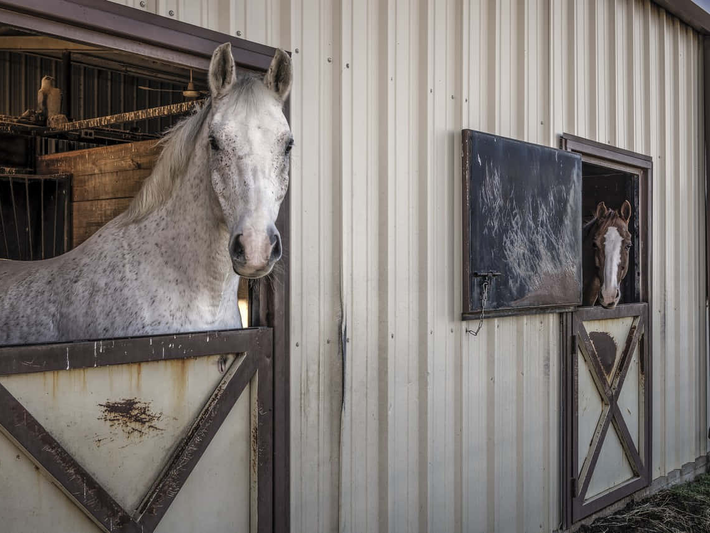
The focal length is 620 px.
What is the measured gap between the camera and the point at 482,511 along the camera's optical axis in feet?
10.3

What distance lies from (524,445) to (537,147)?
160cm

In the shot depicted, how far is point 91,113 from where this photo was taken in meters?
7.27

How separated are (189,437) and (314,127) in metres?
1.21

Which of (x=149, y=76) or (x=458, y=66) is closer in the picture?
(x=458, y=66)

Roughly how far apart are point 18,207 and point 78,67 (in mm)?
4085

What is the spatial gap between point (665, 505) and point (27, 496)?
411cm

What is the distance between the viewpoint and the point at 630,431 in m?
4.23

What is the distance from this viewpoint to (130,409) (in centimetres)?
183

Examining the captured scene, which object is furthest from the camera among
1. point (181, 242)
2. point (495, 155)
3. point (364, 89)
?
point (495, 155)

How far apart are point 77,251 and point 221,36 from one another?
37.0 inches

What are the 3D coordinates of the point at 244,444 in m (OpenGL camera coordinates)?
(-0.37, -0.60, -2.10)

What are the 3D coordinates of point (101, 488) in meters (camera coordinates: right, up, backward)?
(-0.71, -0.62, -1.74)

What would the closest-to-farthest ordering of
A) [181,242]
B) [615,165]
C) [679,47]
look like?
[181,242], [615,165], [679,47]

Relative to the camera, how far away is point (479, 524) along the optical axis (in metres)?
3.11

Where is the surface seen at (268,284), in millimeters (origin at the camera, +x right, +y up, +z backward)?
(-307, -63, -2211)

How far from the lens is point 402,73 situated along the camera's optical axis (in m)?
2.73

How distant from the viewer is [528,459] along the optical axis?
3.41 meters

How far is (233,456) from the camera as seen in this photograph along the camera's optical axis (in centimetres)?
207

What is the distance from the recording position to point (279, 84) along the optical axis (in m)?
1.97

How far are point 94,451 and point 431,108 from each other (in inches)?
77.6

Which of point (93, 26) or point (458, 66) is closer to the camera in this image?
point (93, 26)
